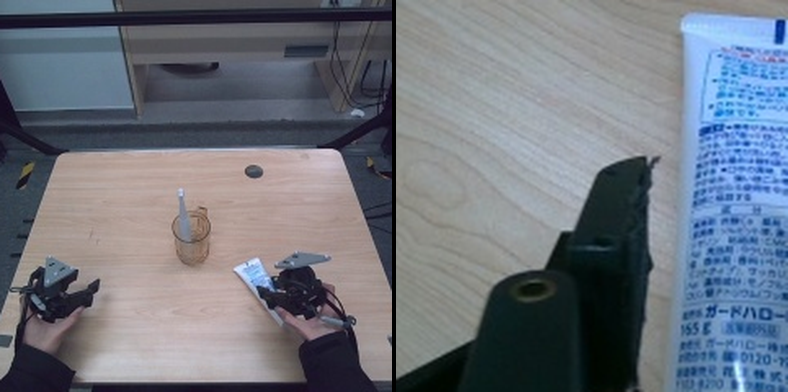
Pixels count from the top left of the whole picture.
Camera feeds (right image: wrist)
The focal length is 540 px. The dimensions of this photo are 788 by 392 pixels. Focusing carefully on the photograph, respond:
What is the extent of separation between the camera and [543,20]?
198 millimetres

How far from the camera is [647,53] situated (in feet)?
0.60

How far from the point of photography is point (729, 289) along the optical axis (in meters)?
0.13

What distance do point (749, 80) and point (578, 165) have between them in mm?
59

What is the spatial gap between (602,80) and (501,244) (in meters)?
0.06

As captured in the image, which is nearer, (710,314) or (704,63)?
(710,314)

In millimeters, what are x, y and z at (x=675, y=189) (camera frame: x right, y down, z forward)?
(26, -2, 162)

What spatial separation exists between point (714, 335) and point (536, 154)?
8.2 cm

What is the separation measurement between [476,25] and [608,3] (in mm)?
49

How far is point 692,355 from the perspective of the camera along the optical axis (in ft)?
0.43

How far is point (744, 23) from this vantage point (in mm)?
165

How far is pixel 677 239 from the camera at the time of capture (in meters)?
0.15

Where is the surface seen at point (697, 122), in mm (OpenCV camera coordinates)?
(31, -22, 155)

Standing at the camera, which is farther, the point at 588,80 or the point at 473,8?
the point at 473,8

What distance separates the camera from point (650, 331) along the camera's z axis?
149mm

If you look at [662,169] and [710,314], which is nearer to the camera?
[710,314]

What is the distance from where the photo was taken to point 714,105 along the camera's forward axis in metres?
0.15
